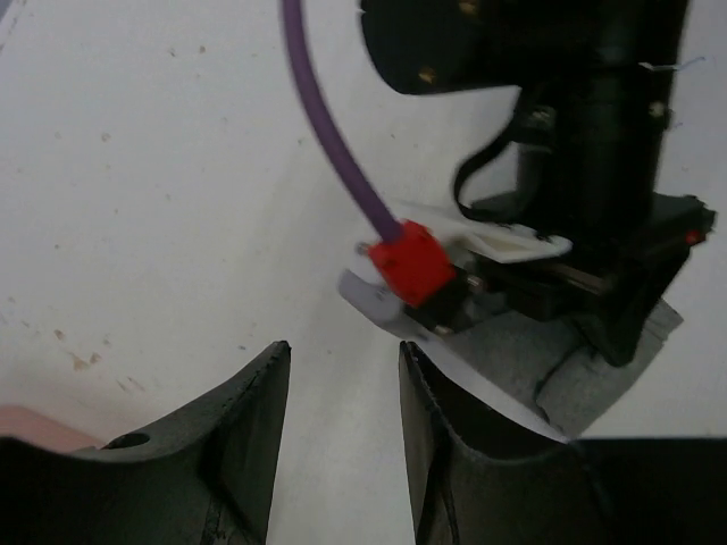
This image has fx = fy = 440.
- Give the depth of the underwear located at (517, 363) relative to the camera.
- 0.273 meters
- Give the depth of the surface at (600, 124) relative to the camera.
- 0.157 meters
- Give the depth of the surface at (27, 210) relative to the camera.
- 0.362 meters
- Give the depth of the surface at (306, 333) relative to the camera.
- 0.309 meters
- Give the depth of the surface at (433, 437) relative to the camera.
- 0.078 meters
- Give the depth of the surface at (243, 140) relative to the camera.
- 0.343 meters
